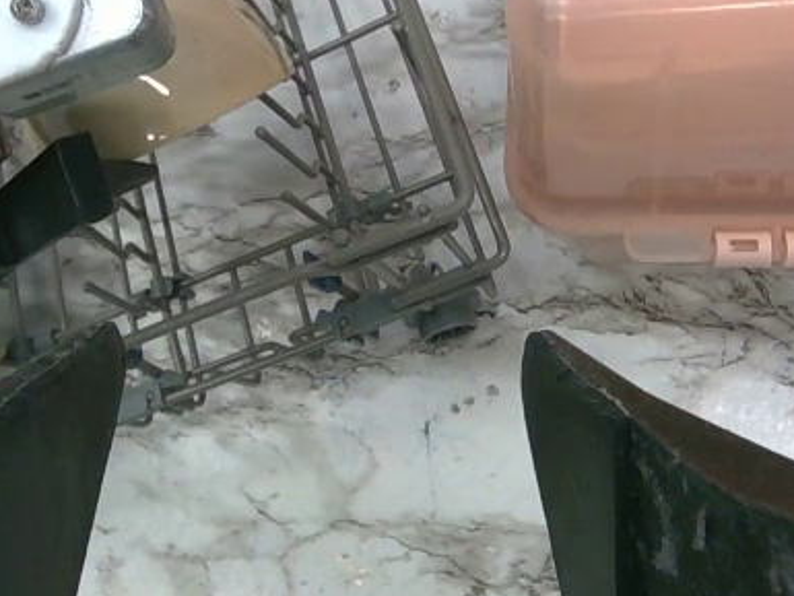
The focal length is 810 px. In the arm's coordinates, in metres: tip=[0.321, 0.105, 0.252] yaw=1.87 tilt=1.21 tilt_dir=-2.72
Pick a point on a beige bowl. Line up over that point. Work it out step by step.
Beige bowl: pixel (225, 62)
Where the gripper would land: (501, 447)
Error right in the picture: about -0.069 m
Error up in the picture: about 0.126 m
Picture right, in the arm's axes = (cos(yaw), sin(yaw)) = (cos(1.87), sin(1.87)) = (-0.295, 0.956)
Picture up, in the arm's axes = (-sin(yaw), cos(yaw)) = (-0.956, -0.295)
Move = error right * picture right + error up * picture up = -0.069 * (-0.295, 0.956) + 0.126 * (-0.956, -0.295) = (-0.100, -0.103) m
Goal = tip + move = (0.321, 0.105) + (-0.100, -0.103) = (0.221, 0.002) m
Distance to move = sqrt((-0.100)^2 + (-0.103)^2) = 0.144 m
Lined up already (within 0.02 m)? 0.144 >= 0.02, so no
